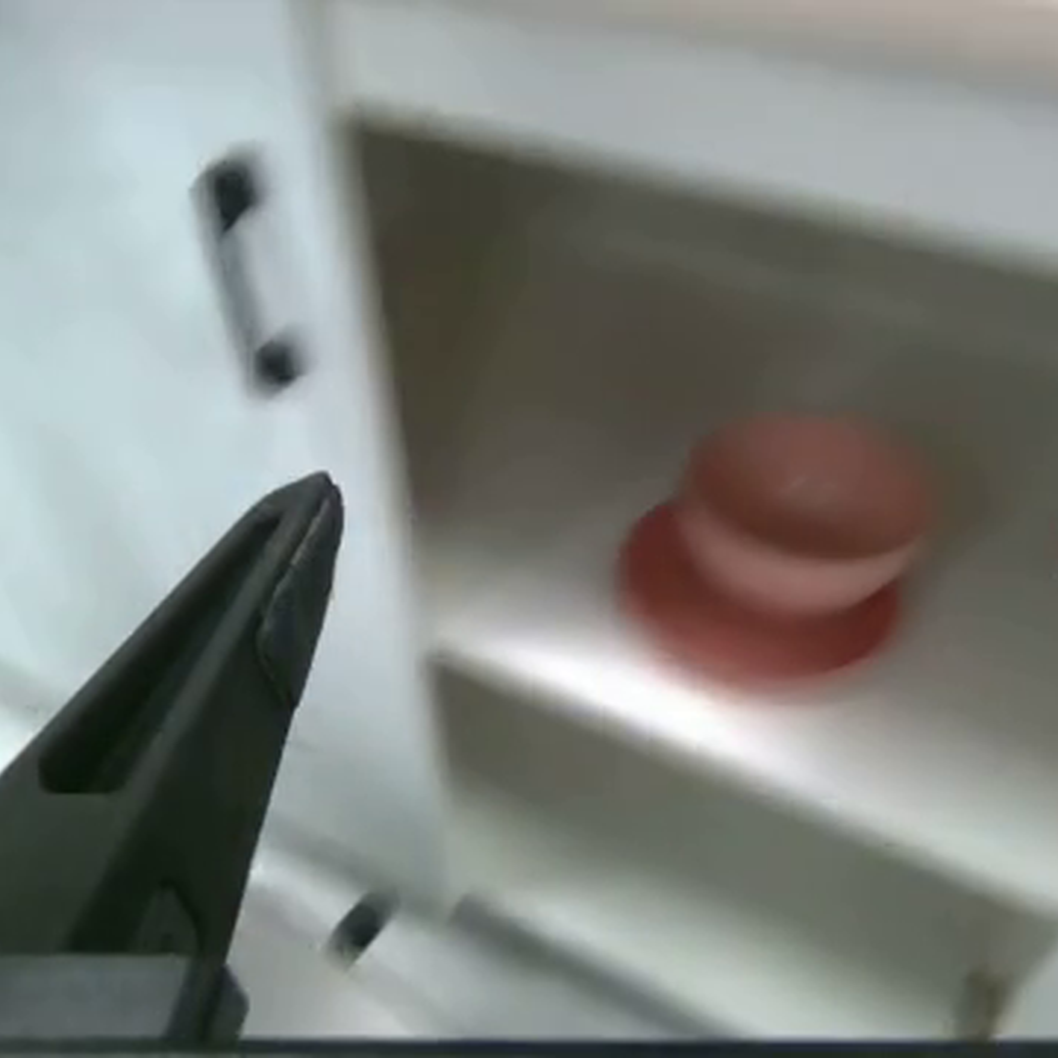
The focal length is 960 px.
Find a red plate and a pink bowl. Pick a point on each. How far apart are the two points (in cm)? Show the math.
Red plate: at (745, 648), depth ≈ 49.9 cm
Pink bowl: at (803, 504), depth ≈ 58.1 cm
Offset across the image ≈ 9.0 cm
Depth offset = 58.1 - 49.9 = 8.2 cm
Distance = √(offset across the image² + depth offset²) = √(9.0² + 8.2²) = 12.2 cm
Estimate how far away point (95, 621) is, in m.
0.72
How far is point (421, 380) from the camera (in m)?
0.70
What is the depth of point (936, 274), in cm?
73.5
